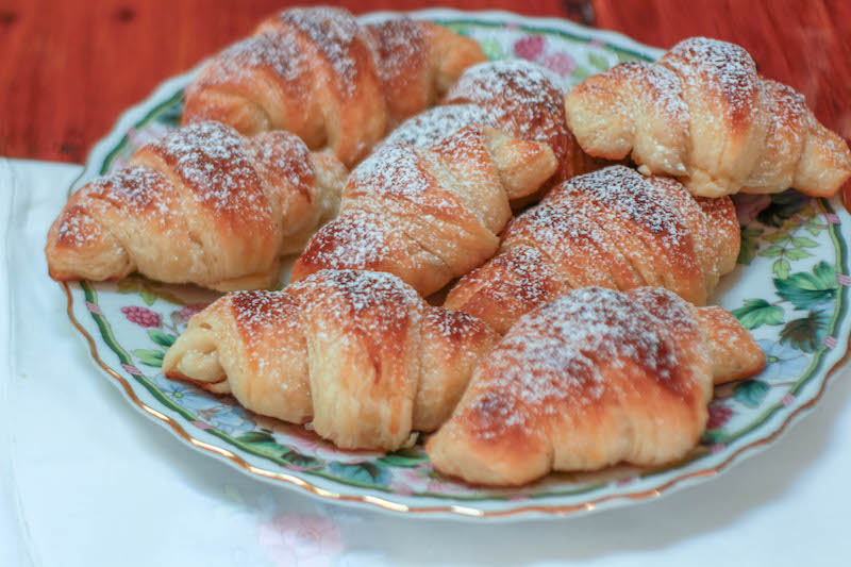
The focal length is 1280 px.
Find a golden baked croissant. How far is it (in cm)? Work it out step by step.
Location: (591, 386)
Endpoints: (426, 447), (745, 332)
Size in the image = √((745 - 426)² + (447 - 332)²) = 339 px
Actual size ≈ 10.5 cm
Distance = focal length × actual size / size in the image = 1280 × 10.5 / 339 = 39.6 cm
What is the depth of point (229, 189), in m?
0.48
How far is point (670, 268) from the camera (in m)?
0.45
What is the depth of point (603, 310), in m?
0.41
